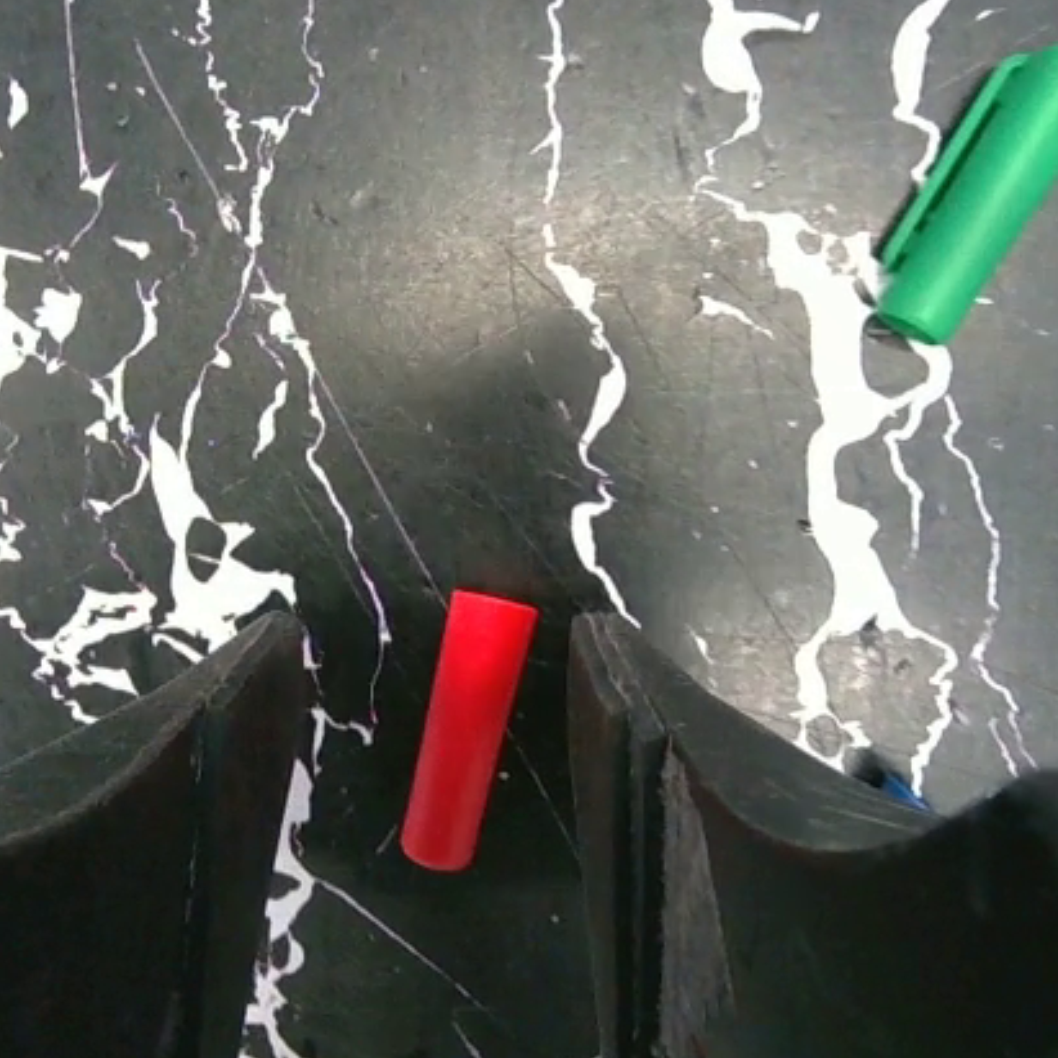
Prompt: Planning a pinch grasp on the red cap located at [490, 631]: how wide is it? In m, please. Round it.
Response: 0.01 meters.

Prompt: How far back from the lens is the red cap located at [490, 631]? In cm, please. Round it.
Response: 14 centimeters.

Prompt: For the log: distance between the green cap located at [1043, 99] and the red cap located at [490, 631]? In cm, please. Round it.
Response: 10 centimeters.

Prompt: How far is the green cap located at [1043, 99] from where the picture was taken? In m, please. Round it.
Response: 0.13 meters.

